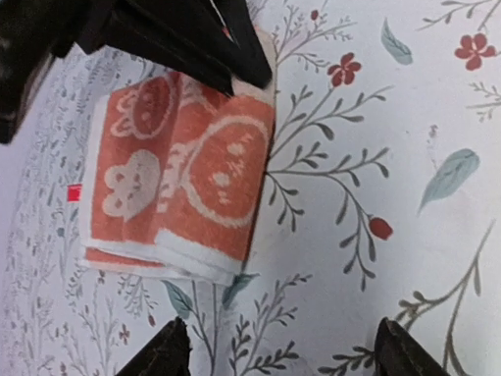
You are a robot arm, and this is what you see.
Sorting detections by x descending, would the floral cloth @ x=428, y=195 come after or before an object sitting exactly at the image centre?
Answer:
before
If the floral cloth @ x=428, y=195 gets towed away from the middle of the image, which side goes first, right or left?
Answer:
right
